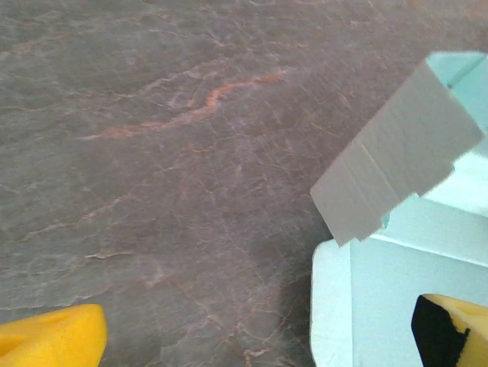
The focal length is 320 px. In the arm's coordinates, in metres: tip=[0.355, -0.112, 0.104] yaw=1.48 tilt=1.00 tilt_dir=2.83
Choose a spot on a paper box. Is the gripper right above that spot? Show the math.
Paper box: at (387, 283)
Going straight down, the gripper lands at: (205, 339)
Gap right in the image ≈ 0.121 m
Gap up in the image ≈ 0.037 m
Image right, in the arm's axes = (cos(yaw), sin(yaw)) = (cos(1.48), sin(1.48)) = (0.091, 0.996)
Image up, in the arm's axes = (-sin(yaw), cos(yaw)) = (-0.996, 0.091)
Move = gap right × image right + gap up × image up = 0.121 × (0.091, 0.996) + 0.037 × (-0.996, 0.091) = (-0.026, 0.124) m
New position = tip + move = (0.355, -0.112) + (-0.026, 0.124) = (0.329, 0.012) m
Length of the move = √((-0.026)² + 0.124²) = 0.127 m
Lined up (within 0.02 m)? 0.127 ≥ 0.02, so no
